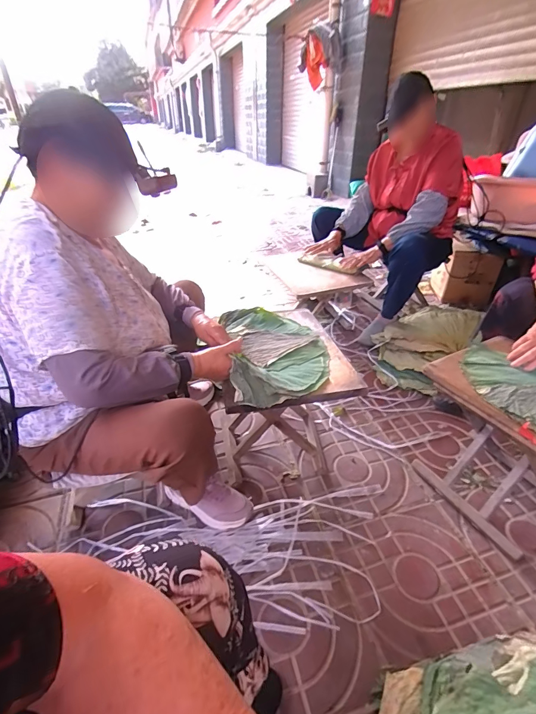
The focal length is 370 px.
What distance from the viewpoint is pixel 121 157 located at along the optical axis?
26.65 inches

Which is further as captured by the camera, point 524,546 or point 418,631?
point 524,546

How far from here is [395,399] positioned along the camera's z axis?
1.316m

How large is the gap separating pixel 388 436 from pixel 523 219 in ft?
3.860

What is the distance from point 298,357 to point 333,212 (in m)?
1.166

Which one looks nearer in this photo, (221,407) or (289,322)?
(289,322)

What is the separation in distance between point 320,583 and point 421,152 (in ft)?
5.231

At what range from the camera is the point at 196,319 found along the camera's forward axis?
3.092 ft

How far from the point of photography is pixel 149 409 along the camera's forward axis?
2.104ft

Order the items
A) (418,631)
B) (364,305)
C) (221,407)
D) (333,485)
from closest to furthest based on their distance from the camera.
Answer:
(418,631) < (333,485) < (221,407) < (364,305)

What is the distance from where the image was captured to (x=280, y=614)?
74.8cm

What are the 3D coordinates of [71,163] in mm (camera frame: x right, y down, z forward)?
(-367, -362, 683)

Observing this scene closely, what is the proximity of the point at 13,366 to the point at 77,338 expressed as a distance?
17.2 cm

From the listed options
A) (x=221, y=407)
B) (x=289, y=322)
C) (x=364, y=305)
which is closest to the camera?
(x=289, y=322)

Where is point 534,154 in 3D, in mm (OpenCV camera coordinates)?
(1365, -1036, 1877)

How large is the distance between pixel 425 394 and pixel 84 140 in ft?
4.073

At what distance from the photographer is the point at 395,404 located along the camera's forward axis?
1.295 meters

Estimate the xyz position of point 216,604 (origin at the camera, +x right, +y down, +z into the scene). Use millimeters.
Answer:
(-45, 218, 322)

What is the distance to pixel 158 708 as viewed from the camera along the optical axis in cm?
23.3

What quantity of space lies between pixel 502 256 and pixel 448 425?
1131mm

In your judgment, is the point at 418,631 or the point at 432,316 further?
the point at 432,316

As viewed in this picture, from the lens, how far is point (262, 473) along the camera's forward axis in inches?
40.99

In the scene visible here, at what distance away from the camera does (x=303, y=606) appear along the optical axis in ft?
2.501
